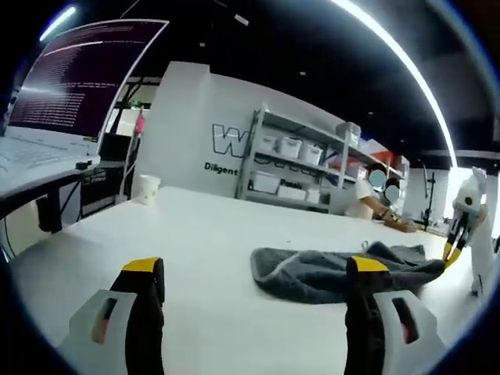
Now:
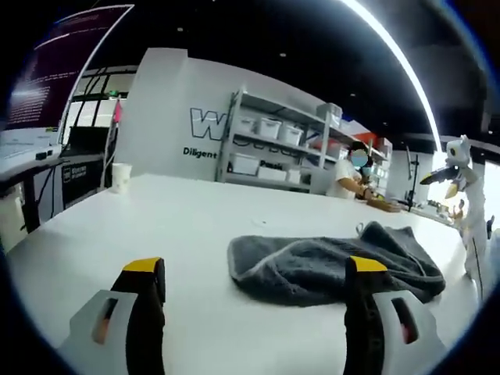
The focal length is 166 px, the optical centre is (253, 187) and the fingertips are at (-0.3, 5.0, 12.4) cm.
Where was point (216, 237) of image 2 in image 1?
[236, 248]
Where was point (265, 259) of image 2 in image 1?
[281, 264]
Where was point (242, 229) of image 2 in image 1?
[261, 243]
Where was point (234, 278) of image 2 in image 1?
[257, 280]
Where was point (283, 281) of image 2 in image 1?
[298, 282]
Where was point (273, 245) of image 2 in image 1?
[287, 255]
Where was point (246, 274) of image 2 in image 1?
[268, 277]
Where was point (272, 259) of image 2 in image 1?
[286, 264]
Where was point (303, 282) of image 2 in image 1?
[313, 283]
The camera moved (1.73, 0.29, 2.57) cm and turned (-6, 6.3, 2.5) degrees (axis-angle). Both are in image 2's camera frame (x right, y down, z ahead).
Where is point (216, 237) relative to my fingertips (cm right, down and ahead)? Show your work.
Match in image 1: (236, 248)
Lens distortion: too large to triangulate
Depth ≈ 29.0 cm
Right of the camera ≈ -6.9 cm
Down from the camera ≈ 9.1 cm
Offset = (right, down, depth) - fingertips = (-6.9, 9.1, 29.0) - (-0.3, 5.0, 12.4) = (-6.6, 4.1, 16.6) cm
If I closed now, would that point be between the fingertips? no
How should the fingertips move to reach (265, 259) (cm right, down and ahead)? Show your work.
Match in image 1: (281, 264)
Lens distortion: too large to triangulate
Depth ≈ 19.7 cm
Right of the camera ≈ 1.5 cm
Down from the camera ≈ 9.2 cm
Offset = (right, down, depth) - fingertips = (1.5, 9.2, 19.7) - (-0.3, 5.0, 12.4) = (1.8, 4.2, 7.3) cm
If I closed now, would that point be between the fingertips? no
